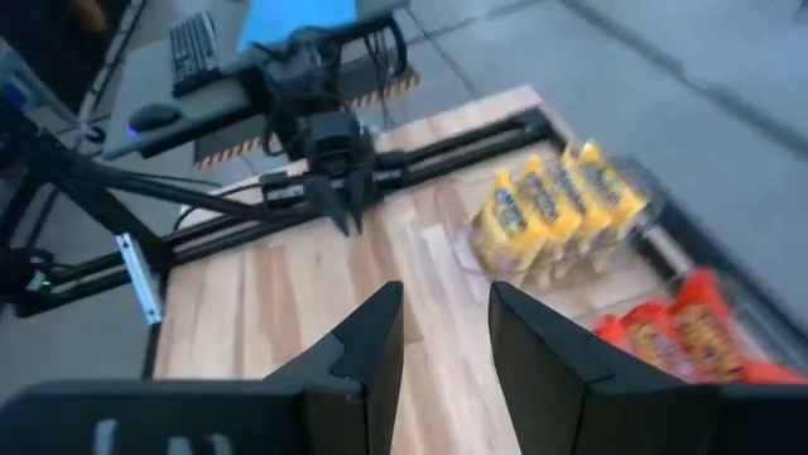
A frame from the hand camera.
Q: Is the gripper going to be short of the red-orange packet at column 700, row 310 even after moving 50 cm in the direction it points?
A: No
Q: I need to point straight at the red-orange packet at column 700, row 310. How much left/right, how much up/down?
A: 29.2 cm right / 17.0 cm down
